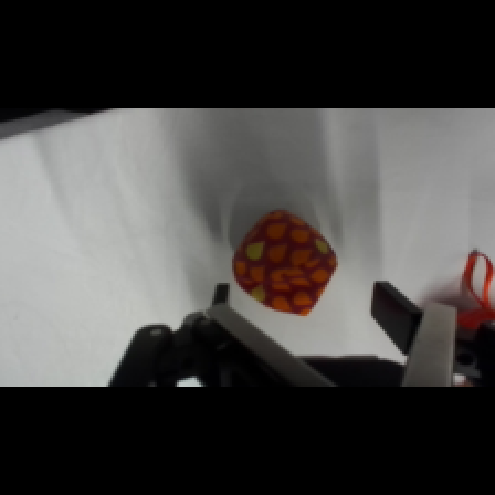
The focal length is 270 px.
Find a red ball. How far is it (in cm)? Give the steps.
Location: (286, 264)
Edge pixels: (244, 236), (323, 289)
Apparent size = √((323 − 244)² + (289 − 236)²) = 95 px
Real size ≈ 6.0 cm
Distance from the camera = focal length × real size ÷ apparent size = 270 × 6.0 ÷ 95 = 17.1 cm
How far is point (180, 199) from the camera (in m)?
0.198
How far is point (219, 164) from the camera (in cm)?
19.0
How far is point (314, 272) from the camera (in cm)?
15.7
